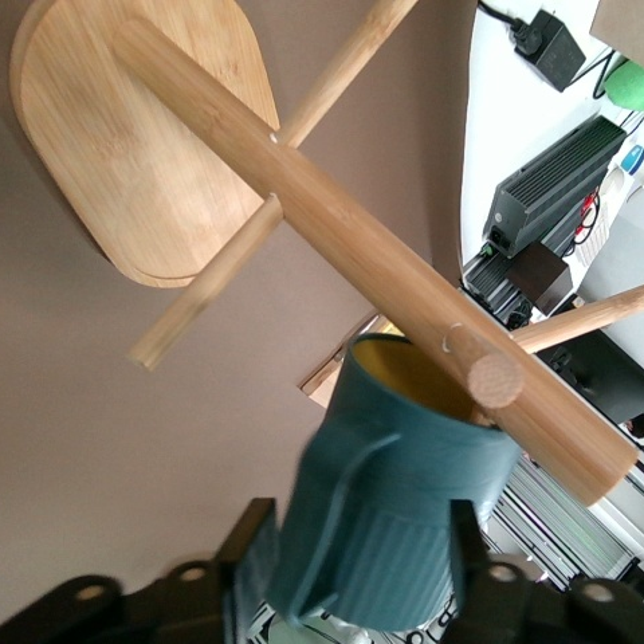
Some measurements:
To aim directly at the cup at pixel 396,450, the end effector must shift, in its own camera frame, up.
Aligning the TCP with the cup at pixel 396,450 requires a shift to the right.
